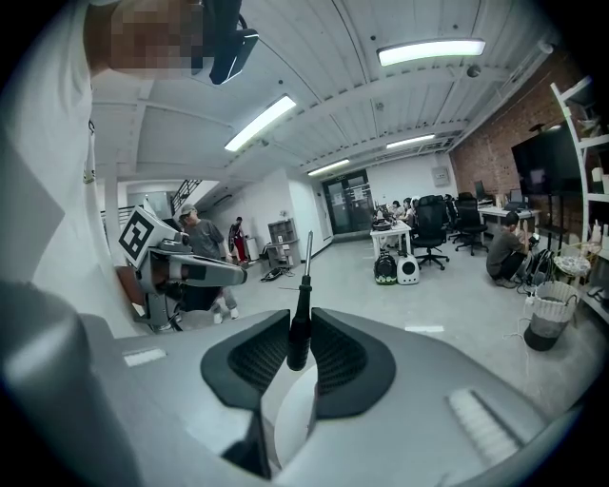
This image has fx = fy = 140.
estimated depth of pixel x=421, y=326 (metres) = 1.03
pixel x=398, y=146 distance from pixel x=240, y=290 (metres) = 5.67
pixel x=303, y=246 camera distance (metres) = 4.12
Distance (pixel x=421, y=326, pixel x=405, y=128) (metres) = 4.13
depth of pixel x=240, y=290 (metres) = 3.00
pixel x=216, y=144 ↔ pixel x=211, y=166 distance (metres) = 0.86
